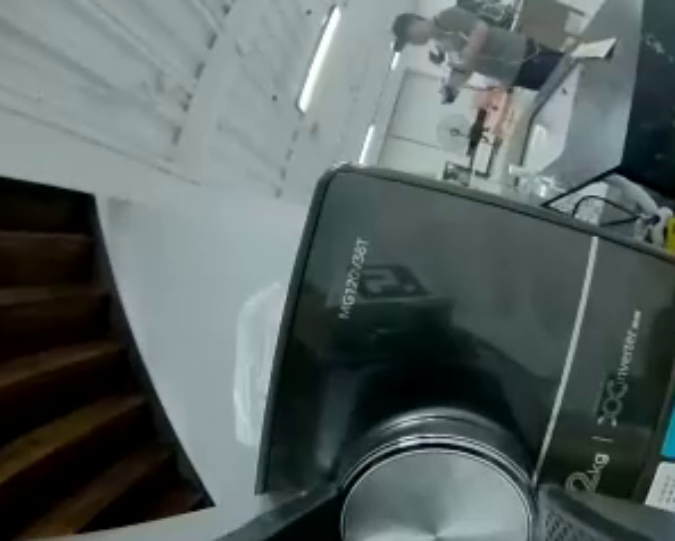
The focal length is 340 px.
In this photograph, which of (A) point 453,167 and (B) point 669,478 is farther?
(A) point 453,167

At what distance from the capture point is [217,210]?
1877mm

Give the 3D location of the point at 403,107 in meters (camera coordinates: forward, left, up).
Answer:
(6.677, -1.196, 3.308)

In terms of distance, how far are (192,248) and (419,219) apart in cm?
188.5

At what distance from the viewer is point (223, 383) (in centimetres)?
165.7

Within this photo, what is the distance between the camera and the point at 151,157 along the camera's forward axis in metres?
1.950

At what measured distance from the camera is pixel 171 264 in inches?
70.52

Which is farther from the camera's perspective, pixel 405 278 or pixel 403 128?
pixel 403 128

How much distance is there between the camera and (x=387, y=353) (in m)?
0.102

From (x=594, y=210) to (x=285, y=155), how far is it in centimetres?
367.5

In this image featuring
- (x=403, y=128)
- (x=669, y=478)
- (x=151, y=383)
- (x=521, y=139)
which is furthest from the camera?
(x=403, y=128)

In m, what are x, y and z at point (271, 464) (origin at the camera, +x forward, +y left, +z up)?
(0.109, 0.025, -0.065)

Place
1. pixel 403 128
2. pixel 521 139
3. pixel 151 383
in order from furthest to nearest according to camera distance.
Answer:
pixel 403 128
pixel 151 383
pixel 521 139

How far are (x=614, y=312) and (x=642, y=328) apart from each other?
0.039 ft

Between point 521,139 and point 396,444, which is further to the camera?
point 521,139

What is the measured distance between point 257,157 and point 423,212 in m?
3.843

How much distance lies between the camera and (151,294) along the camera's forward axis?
5.749ft

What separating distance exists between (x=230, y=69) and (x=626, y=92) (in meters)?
2.678

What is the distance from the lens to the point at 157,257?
1.798 m

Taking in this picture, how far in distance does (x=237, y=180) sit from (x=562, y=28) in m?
3.850

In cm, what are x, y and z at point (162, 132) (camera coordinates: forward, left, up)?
(230.5, 120.4, 93.5)

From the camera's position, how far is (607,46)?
1.670 feet

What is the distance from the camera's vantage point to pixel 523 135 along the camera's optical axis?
3.773 ft
